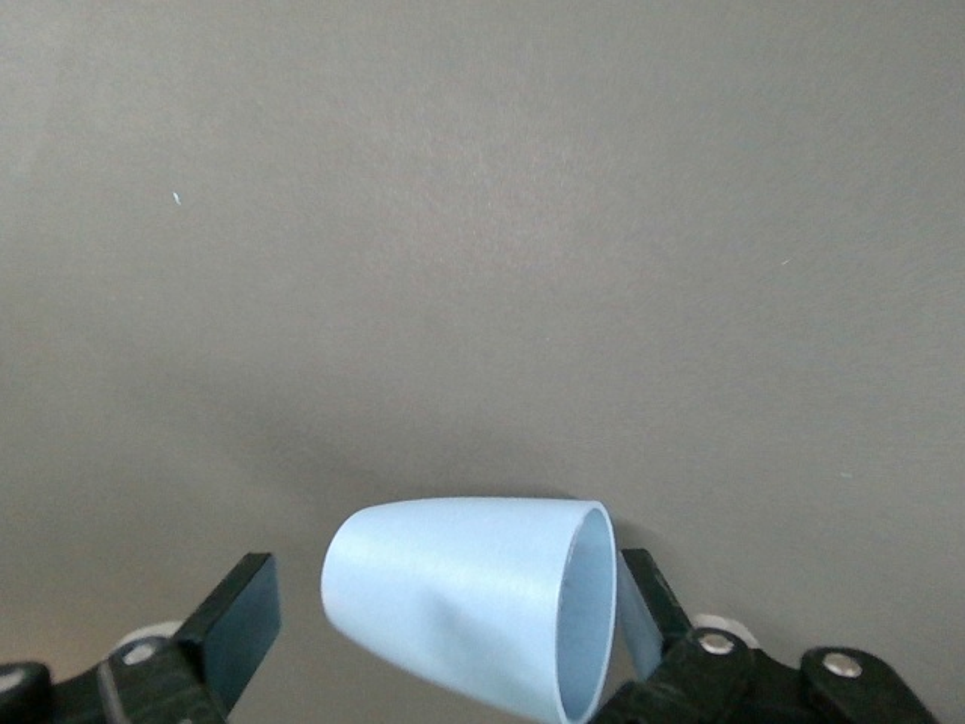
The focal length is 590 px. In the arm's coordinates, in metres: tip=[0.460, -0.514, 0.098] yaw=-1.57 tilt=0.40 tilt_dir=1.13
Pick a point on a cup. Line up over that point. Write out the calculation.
Cup: pixel (451, 596)
Going straight down, the gripper lands at: (499, 555)
Gap right in the image ≈ -0.016 m
Gap up in the image ≈ -0.014 m
Image right, in the arm's axes = (cos(yaw), sin(yaw)) = (cos(-1.57), sin(-1.57)) = (0.001, -1.000)
Image up, in the arm's axes = (-sin(yaw), cos(yaw)) = (1.000, 0.001)
Move = gap right · image right + gap up · image up = -0.016 · (0.001, -1.000) + (-0.014) · (1.000, 0.001) = (-0.014, 0.016) m
New position = tip + move = (0.460, -0.514) + (-0.014, 0.016) = (0.446, -0.498) m
Distance to move = √((-0.014)² + 0.016²) = 0.021 m
Lined up to begin with (within 0.02 m)? 0.021 ≥ 0.02, so no
